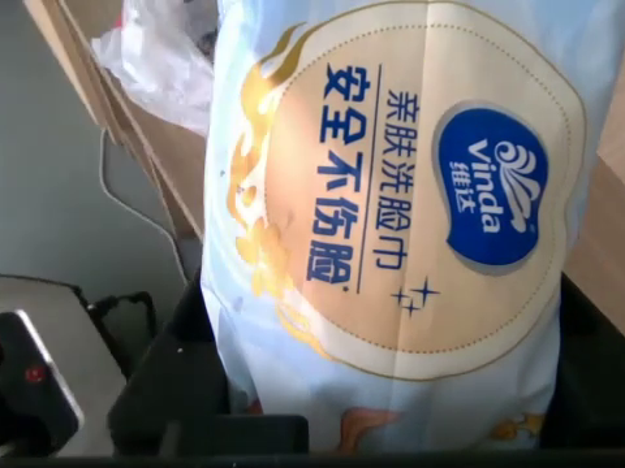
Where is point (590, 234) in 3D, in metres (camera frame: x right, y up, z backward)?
(0.327, -0.001, -0.485)

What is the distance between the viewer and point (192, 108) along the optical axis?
16.73 inches

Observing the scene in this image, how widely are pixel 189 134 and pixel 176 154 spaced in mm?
26

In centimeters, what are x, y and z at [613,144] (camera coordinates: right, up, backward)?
(32.1, 9.5, -43.8)

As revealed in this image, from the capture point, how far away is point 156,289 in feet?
3.342

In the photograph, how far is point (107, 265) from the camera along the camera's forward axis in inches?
40.31

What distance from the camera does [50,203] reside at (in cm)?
105.8

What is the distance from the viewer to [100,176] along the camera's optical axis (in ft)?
3.594

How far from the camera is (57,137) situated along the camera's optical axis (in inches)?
44.09

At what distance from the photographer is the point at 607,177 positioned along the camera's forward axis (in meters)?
0.463

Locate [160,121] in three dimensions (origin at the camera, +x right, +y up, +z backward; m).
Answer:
(-0.160, 0.119, -0.454)

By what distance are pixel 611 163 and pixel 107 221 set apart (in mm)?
1031

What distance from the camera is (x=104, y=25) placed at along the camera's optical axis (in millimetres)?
479

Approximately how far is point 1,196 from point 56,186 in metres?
0.127

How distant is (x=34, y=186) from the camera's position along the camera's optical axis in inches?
42.08
